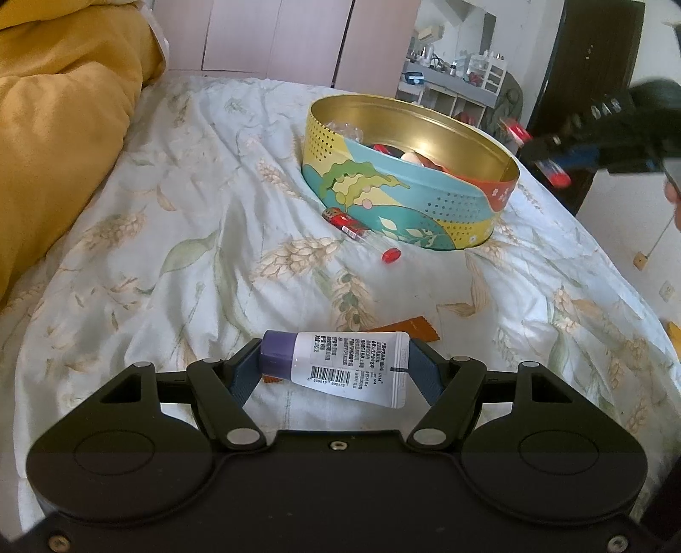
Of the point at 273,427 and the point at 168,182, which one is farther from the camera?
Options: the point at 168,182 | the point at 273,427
the point at 168,182
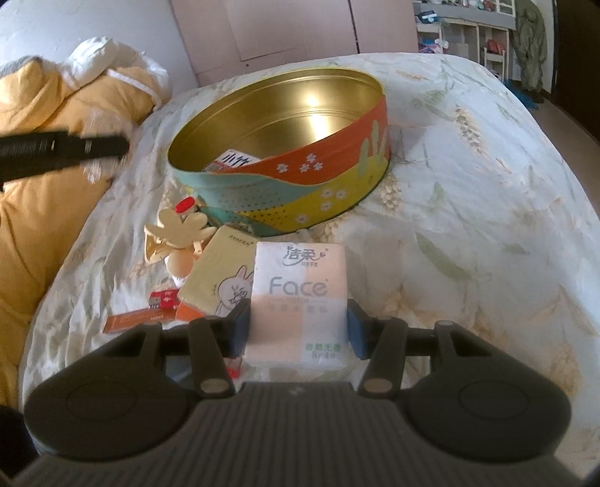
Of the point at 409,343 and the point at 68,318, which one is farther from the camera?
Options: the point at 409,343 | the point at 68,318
the point at 68,318
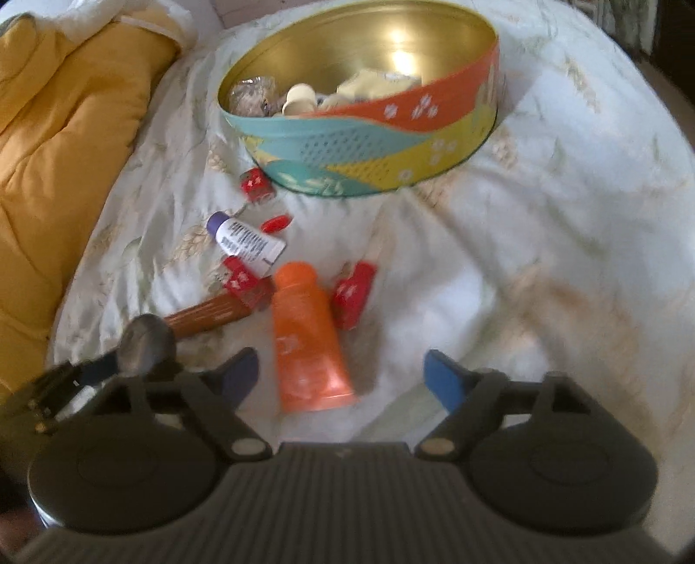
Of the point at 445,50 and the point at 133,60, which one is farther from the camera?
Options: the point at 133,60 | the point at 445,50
the point at 133,60
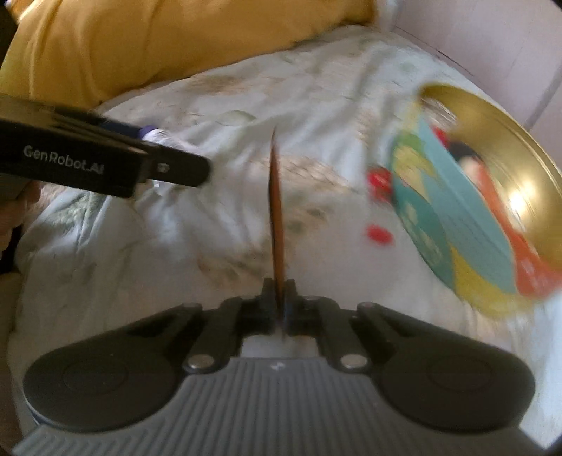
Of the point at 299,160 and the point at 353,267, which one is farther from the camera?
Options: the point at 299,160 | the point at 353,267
the point at 299,160
